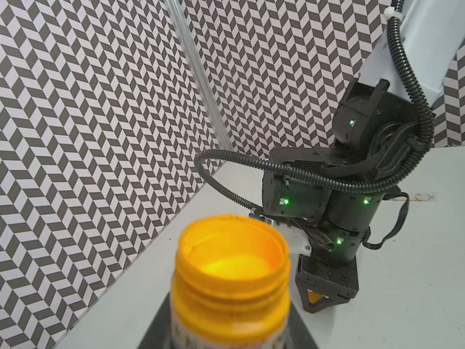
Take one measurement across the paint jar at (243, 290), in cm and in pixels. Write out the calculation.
Actual size: about 2.9 cm
Edge pixels: (171, 290), (288, 290)
Apparent size = 288 - 171 = 117 px
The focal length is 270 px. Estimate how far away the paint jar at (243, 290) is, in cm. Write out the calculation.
Depth = focal length * actual size / apparent size = 270 * 2.9 / 117 = 6.7 cm
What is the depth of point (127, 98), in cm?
68.4
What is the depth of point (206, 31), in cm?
80.9
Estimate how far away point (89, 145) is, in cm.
60.4
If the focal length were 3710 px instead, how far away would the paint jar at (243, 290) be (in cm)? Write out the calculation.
Depth = focal length * actual size / apparent size = 3710 * 2.9 / 117 = 92.0 cm
